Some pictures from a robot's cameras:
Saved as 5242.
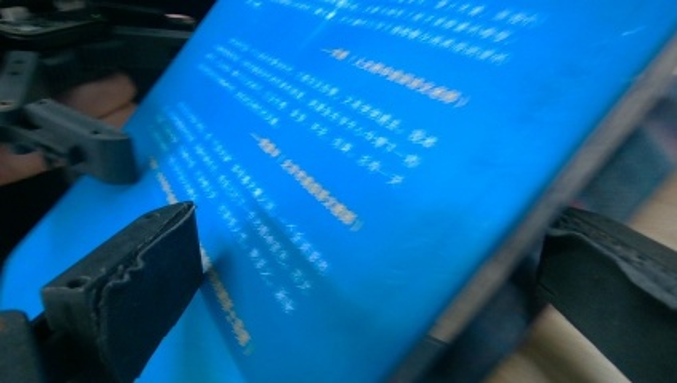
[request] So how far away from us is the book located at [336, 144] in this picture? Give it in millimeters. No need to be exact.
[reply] About 97 millimetres
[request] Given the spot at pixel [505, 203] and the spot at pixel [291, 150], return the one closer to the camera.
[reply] The spot at pixel [505, 203]
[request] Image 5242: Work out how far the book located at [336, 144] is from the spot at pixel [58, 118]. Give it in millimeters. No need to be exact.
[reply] About 110 millimetres
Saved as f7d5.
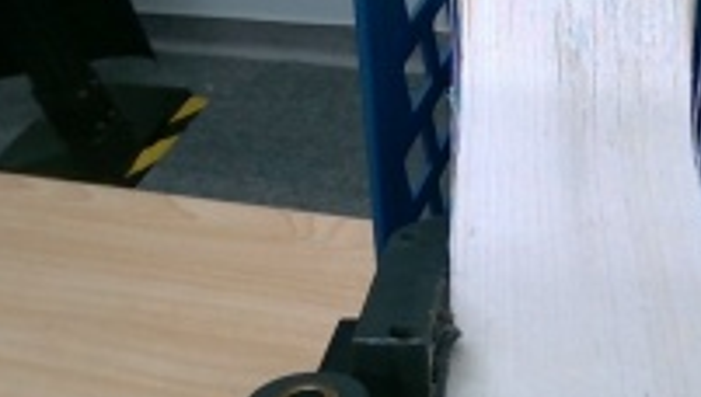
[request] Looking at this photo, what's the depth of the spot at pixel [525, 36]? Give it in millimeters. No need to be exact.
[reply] About 127 millimetres
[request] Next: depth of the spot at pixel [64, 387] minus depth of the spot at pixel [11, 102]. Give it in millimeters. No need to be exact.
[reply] About -1361 millimetres
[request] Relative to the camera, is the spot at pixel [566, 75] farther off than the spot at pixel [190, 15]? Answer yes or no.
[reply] No
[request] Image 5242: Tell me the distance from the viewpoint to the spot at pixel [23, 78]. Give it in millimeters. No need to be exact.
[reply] About 142 millimetres
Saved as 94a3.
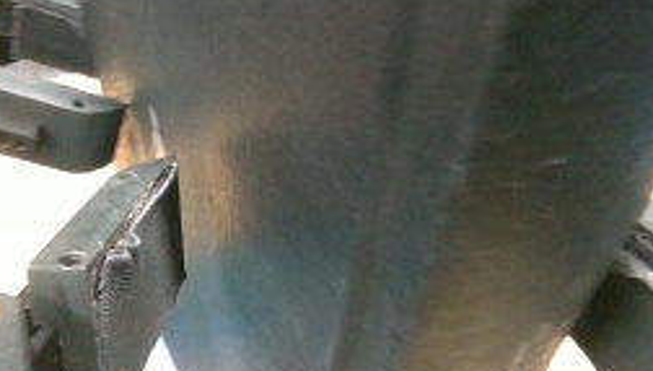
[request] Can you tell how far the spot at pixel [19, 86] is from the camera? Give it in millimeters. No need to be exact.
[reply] About 130 millimetres
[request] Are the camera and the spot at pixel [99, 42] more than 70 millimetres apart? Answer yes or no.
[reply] Yes
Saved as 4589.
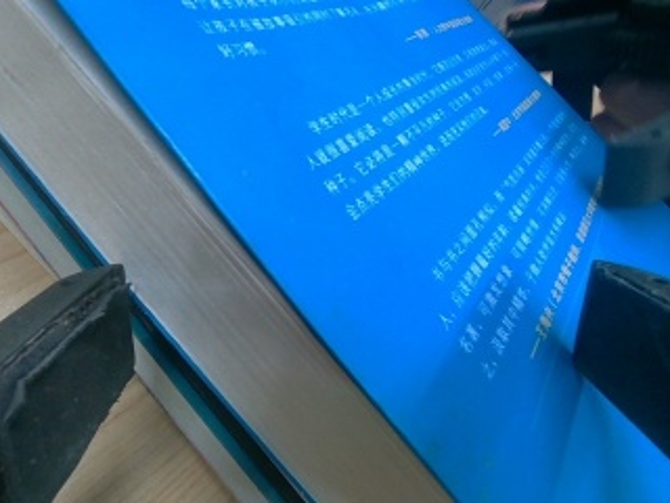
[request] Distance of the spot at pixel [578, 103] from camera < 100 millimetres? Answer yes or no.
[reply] No
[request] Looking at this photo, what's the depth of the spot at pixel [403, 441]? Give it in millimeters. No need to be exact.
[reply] About 67 millimetres
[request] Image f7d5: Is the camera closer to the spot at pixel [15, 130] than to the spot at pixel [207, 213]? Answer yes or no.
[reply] No
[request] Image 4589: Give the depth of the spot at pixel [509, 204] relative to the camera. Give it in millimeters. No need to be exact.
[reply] About 110 millimetres
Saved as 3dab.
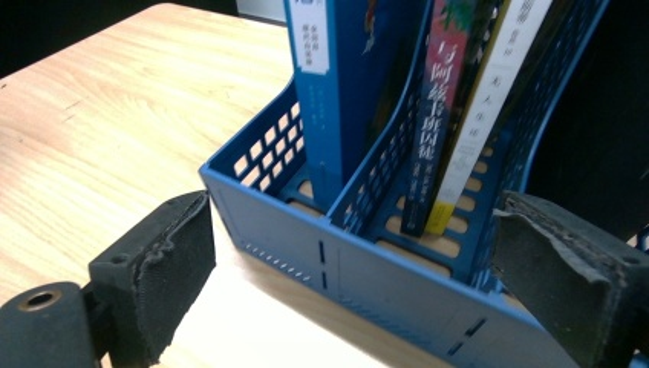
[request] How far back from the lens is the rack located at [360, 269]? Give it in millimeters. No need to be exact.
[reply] About 173 millimetres
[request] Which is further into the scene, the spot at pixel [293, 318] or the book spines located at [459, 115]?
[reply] The spot at pixel [293, 318]
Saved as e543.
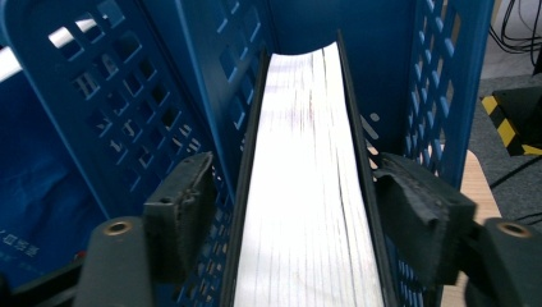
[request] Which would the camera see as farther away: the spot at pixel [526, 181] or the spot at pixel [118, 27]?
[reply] The spot at pixel [526, 181]
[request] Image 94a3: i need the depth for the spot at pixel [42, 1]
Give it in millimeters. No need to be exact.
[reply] About 162 millimetres
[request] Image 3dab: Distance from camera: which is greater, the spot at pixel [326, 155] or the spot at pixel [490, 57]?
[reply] The spot at pixel [326, 155]
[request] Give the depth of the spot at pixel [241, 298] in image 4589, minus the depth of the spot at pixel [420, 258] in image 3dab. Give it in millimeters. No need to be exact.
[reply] -184 millimetres
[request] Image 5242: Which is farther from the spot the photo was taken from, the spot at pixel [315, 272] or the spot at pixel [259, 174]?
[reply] The spot at pixel [259, 174]
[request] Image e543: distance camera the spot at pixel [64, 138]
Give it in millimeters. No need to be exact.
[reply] About 131 millimetres
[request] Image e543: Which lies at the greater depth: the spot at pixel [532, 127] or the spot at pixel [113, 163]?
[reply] The spot at pixel [532, 127]
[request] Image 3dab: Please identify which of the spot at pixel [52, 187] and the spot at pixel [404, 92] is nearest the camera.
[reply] The spot at pixel [404, 92]
